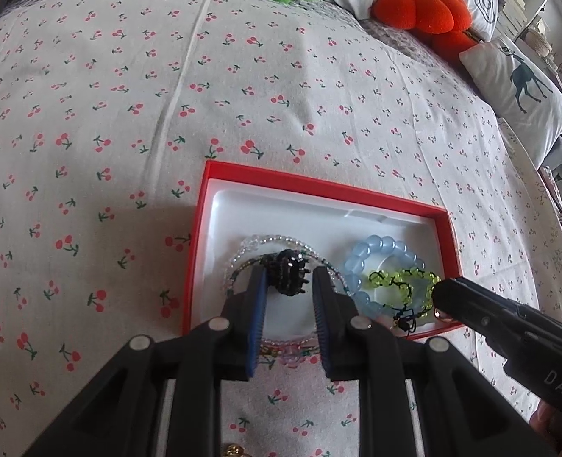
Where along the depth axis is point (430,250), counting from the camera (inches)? 6.9 inches.
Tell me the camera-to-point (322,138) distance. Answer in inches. 9.0 inches.
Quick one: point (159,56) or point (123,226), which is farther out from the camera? Point (159,56).
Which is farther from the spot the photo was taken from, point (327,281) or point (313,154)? Point (313,154).
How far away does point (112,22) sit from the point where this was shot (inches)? 7.0 inches.
